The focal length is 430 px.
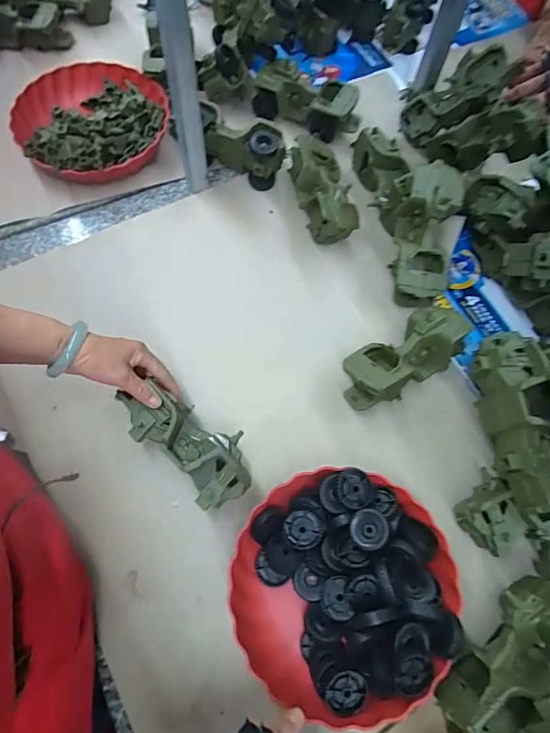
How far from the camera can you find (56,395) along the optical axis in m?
0.566

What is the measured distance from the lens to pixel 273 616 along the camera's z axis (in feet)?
1.596

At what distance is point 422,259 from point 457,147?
23.2 cm

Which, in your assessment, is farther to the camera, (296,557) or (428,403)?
(428,403)

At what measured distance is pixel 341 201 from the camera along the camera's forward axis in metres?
0.644

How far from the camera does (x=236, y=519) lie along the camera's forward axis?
1.711 ft

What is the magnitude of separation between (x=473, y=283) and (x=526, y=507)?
1.183 ft

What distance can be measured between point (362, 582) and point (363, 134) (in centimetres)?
64.6

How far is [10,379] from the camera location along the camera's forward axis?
552 mm

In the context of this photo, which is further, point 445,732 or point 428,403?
point 428,403

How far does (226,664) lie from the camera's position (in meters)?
0.466

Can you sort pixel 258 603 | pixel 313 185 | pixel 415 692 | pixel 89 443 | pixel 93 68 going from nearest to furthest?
pixel 415 692 < pixel 258 603 < pixel 89 443 < pixel 313 185 < pixel 93 68

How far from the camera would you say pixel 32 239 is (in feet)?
2.218

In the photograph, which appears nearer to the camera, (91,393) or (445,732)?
(445,732)

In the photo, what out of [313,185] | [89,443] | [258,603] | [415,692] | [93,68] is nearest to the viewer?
[415,692]

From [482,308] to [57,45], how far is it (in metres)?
0.921

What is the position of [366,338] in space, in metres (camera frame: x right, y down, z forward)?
(0.138, -0.043, 0.655)

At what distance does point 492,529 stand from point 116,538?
0.436 metres

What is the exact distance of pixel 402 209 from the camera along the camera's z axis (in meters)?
0.619

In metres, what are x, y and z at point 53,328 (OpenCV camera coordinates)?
(-0.220, -0.037, 0.429)

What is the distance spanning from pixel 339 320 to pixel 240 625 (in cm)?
43.2

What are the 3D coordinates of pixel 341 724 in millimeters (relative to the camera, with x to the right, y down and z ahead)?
(65, 348, 420)

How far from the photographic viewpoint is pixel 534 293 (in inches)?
23.80
